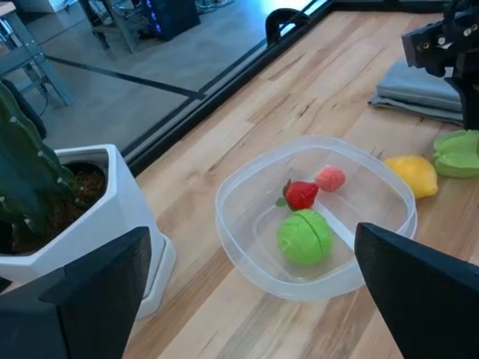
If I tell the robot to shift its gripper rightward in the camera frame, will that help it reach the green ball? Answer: yes
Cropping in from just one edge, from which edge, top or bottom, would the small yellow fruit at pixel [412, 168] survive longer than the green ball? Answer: bottom
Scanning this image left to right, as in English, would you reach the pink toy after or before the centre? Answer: after
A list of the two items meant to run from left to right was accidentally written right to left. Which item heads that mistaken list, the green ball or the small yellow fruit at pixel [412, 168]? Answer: the small yellow fruit
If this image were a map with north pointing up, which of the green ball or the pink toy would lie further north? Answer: the pink toy
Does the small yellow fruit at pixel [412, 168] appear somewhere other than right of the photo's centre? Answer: no
